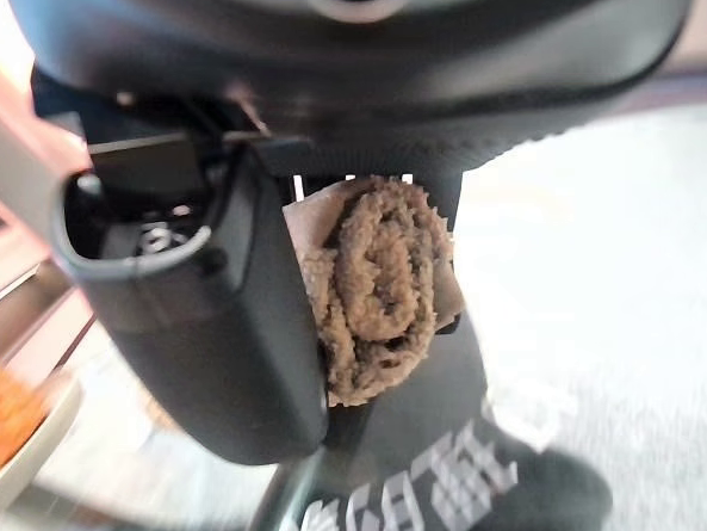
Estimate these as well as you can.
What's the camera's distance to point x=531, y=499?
About 0.138 m from the camera.
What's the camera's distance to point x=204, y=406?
About 0.069 m from the camera.
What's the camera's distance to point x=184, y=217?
About 0.057 m from the camera.
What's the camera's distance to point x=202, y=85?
About 0.049 m from the camera.
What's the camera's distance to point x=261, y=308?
About 0.061 m from the camera.
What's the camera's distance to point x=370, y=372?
About 0.089 m from the camera.
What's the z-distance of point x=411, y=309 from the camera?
Estimated at 0.088 m.
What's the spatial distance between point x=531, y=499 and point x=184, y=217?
The distance is about 0.158 m.
